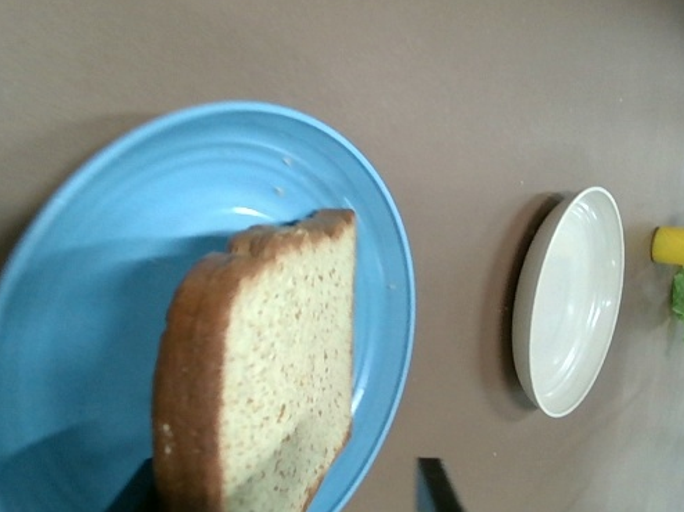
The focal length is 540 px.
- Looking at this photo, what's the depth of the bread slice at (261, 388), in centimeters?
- 13.4cm, roughly.
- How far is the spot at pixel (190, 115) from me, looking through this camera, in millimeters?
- Looks like 182mm.
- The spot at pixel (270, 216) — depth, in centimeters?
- The depth is 23.1cm.
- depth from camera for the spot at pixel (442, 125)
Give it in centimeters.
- Around 32.3cm.
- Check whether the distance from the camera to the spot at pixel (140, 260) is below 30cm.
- yep
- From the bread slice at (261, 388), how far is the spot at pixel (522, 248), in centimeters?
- Estimated: 33.2cm.
